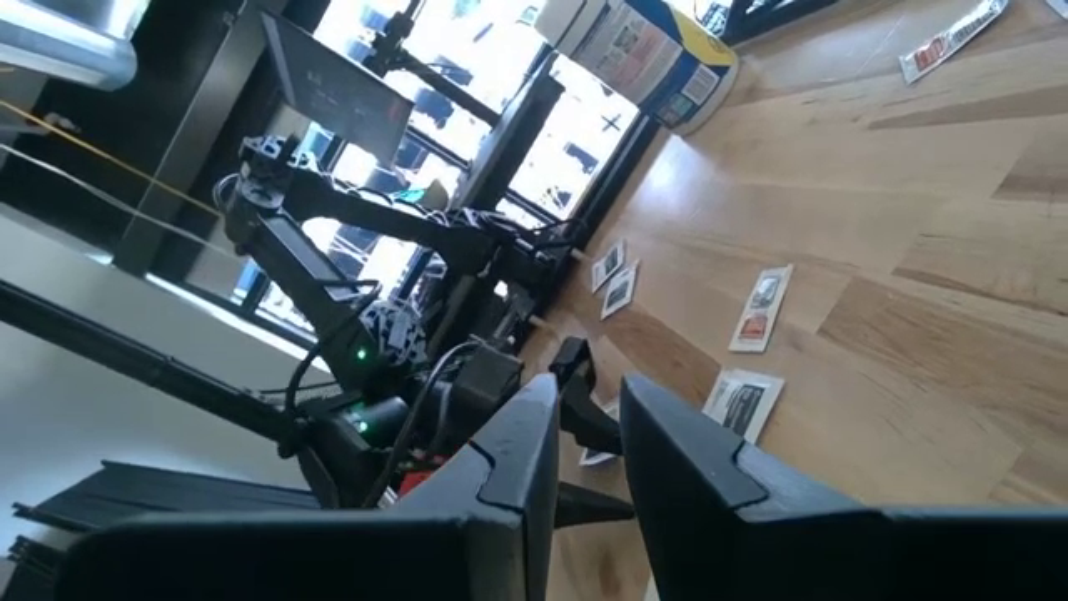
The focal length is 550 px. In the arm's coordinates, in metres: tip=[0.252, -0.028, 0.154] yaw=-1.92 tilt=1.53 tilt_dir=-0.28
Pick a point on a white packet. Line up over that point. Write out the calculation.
White packet: pixel (755, 326)
Going straight down, the gripper lands: below the picture
Offset right in the picture ≈ -0.015 m
Offset up in the picture ≈ 0.214 m
Picture right, in the arm's axes = (cos(yaw), sin(yaw)) = (cos(-1.92), sin(-1.92)) = (-0.342, -0.940)
Picture up, in the arm's axes = (-sin(yaw), cos(yaw)) = (0.940, -0.342)
Move = offset right * picture right + offset up * picture up = -0.015 * (-0.342, -0.940) + 0.214 * (0.940, -0.342) = (0.206, -0.059) m
Goal = tip + move = (0.252, -0.028) + (0.206, -0.059) = (0.458, -0.087) m
Distance to move = sqrt(0.206^2 + (-0.059)^2) = 0.214 m
Lined up before moving (within 0.02 m)? 0.214 >= 0.02, so no
